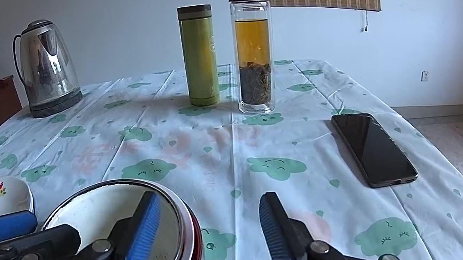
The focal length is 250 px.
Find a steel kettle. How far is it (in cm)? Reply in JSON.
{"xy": [48, 64], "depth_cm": 52.2}
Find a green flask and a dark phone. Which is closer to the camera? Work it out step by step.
Green flask: pixel (199, 55), depth ≈ 42.9 cm
Dark phone: pixel (374, 150), depth ≈ 27.3 cm
Compare the depths: 27.3 < 42.9
Closer to the camera: dark phone
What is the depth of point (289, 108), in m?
0.415
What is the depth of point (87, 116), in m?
0.496
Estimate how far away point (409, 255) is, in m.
0.147
